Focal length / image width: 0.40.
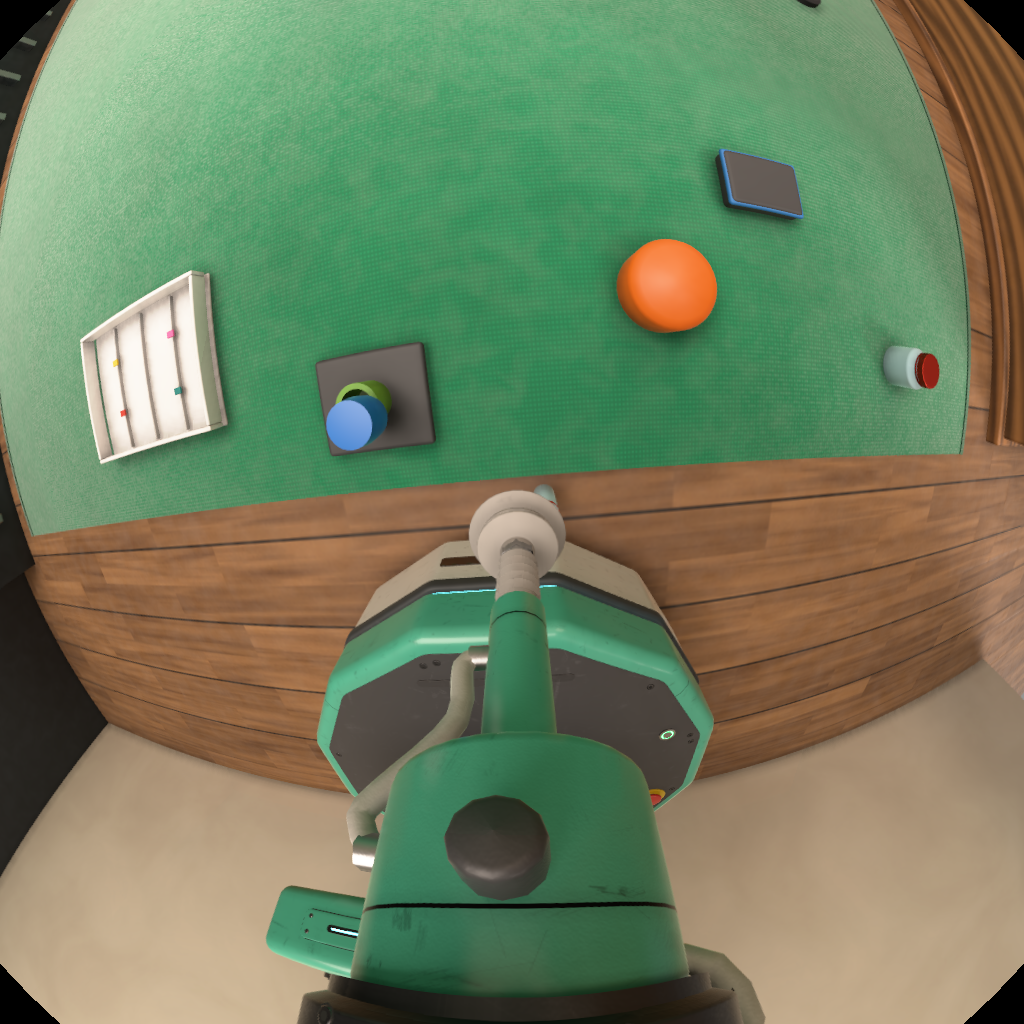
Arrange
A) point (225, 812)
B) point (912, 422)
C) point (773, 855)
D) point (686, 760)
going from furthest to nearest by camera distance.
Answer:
point (225, 812), point (773, 855), point (912, 422), point (686, 760)

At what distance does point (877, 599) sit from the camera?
0.66m

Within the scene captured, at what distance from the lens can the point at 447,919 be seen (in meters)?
0.03

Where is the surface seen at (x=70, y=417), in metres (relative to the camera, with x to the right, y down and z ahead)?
(-1.010, -0.216, 0.530)

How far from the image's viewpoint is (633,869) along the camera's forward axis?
0.129 ft

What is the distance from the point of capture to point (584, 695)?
0.41 m

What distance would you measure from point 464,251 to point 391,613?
1.550 feet

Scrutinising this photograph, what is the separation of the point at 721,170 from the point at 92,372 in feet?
3.75

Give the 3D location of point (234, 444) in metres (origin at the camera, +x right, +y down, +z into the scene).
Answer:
(-0.453, -0.110, 0.560)

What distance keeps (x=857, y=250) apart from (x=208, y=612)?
141.7 centimetres

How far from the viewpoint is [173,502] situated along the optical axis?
0.60 m

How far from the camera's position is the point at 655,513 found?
59.5cm

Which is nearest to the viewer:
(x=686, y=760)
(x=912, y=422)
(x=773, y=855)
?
(x=686, y=760)

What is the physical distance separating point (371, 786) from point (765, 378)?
652 mm

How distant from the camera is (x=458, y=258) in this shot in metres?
0.47

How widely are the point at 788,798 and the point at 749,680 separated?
0.45 m

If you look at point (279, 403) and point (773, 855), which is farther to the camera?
point (773, 855)

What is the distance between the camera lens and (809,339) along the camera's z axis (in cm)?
48.2

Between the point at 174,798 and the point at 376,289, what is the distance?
1.55 meters

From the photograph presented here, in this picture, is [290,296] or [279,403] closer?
[290,296]

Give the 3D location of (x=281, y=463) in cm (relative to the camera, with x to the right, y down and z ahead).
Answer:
(-36.0, -7.6, 57.2)

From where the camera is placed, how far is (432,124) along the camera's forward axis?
386 millimetres

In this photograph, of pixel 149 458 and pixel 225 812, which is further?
pixel 225 812
